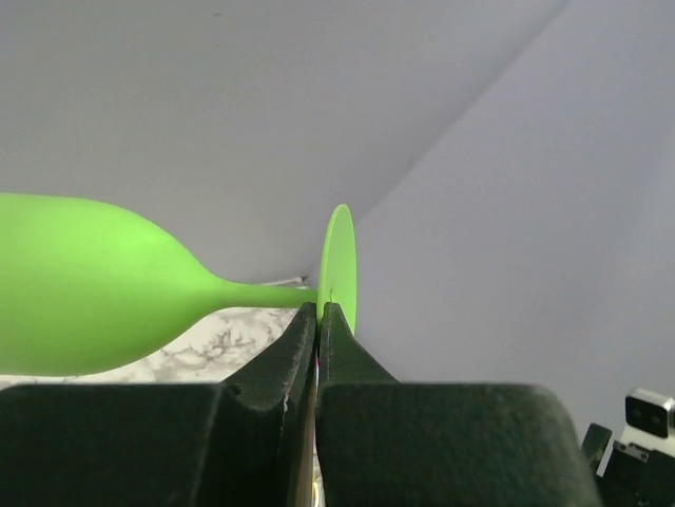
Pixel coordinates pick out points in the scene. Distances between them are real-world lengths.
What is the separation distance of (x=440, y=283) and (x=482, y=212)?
180 mm

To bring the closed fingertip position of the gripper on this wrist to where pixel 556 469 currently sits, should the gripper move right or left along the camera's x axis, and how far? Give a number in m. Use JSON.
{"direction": "right", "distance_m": 0.023}

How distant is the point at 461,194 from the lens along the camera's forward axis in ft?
2.900

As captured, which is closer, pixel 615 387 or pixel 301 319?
pixel 301 319

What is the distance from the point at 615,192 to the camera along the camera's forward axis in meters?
0.725

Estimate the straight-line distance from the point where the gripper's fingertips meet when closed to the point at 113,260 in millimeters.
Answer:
81

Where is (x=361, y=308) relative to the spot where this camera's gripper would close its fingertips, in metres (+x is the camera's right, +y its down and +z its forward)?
(0.058, 0.108, 0.899)

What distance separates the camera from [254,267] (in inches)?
35.04

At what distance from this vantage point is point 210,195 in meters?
0.597

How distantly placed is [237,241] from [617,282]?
2.261 feet

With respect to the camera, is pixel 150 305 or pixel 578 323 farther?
pixel 578 323

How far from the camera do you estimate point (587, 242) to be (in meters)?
0.756

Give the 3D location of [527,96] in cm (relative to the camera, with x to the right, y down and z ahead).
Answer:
(36.1, -31.3, 79.3)

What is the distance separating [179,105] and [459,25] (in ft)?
1.399

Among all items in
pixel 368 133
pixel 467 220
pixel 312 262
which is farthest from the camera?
pixel 312 262

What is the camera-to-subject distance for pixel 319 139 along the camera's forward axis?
2.100 feet

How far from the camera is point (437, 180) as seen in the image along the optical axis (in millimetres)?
910

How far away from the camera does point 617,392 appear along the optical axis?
0.751 m

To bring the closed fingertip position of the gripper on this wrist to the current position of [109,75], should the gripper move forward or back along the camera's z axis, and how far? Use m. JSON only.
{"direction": "forward", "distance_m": 0.216}

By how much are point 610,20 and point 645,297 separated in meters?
0.485

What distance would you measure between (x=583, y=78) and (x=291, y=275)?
0.746 m

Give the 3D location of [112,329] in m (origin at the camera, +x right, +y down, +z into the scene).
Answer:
(-0.085, 0.026, 0.153)

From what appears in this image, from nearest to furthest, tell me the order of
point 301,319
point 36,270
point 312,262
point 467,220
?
point 301,319 → point 36,270 → point 467,220 → point 312,262

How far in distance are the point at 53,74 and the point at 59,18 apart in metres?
0.049

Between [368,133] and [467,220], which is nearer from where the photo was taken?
[368,133]

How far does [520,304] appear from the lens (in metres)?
0.834

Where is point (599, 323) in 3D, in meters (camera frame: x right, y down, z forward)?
(0.478, 0.120, 0.757)
